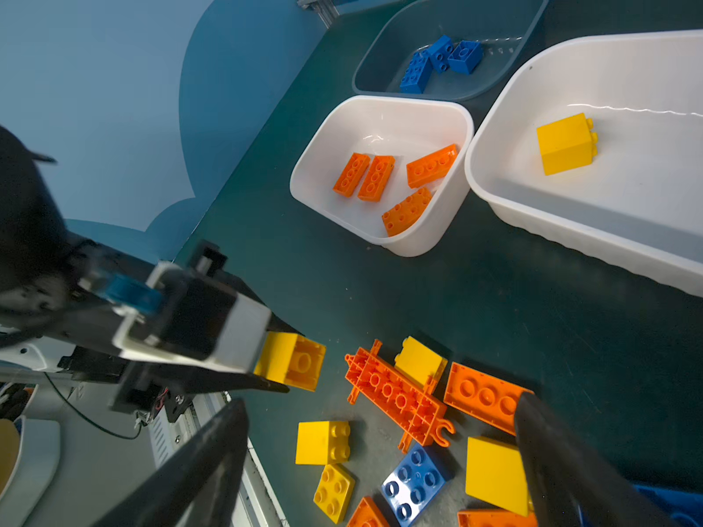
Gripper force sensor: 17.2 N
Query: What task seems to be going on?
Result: Toy bricks seem to be getting sorted by colour into bins.
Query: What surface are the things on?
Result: They are on a dark green tabletop.
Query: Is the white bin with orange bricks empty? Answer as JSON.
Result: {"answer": "no"}
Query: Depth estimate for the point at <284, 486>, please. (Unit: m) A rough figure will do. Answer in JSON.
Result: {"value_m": 0.33}
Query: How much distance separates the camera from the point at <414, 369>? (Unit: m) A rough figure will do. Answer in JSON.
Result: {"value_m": 0.27}
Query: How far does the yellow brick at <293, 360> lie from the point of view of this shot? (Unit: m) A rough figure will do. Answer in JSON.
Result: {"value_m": 0.20}
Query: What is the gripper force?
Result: 17.2 N
